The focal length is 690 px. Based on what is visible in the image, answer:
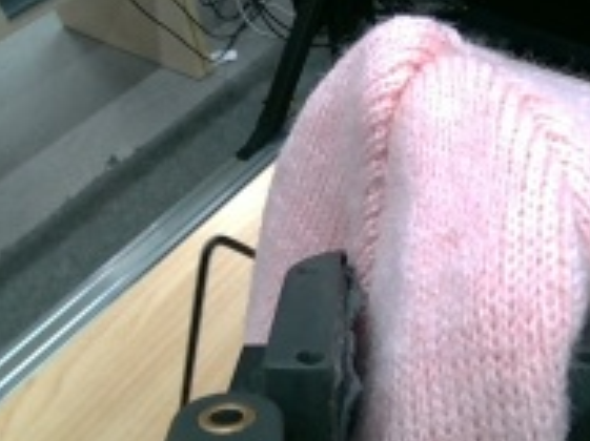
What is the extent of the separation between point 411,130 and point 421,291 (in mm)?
23

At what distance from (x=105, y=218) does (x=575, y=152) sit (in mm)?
1374

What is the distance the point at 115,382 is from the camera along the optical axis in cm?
40.9

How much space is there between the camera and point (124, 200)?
143.2 cm

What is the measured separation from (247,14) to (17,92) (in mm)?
612

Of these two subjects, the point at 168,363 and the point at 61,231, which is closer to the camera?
the point at 168,363

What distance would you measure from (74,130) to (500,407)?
1.650m

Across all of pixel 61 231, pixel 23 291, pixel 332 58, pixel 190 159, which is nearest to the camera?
pixel 23 291

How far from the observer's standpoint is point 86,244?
4.463ft

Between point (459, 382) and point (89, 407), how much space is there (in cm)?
35.9

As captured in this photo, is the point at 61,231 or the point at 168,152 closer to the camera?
the point at 61,231

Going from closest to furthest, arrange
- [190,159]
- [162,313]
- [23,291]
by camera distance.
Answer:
1. [162,313]
2. [23,291]
3. [190,159]

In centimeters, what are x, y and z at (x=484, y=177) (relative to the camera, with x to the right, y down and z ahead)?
(2.5, -0.6, 8.8)

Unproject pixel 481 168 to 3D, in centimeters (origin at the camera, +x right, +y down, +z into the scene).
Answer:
(2.5, -0.7, 8.9)

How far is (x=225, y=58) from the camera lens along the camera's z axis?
5.716 feet

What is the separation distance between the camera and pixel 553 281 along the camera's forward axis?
0.262ft

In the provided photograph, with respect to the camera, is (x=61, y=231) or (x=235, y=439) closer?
(x=235, y=439)

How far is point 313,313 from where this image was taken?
0.291ft

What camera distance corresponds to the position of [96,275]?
129.5cm

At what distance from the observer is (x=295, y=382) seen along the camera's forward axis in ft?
0.251

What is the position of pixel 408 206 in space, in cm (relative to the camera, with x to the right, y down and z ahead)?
(1.5, -0.2, 9.2)

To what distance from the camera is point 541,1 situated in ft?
4.485

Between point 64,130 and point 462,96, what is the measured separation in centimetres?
164.0
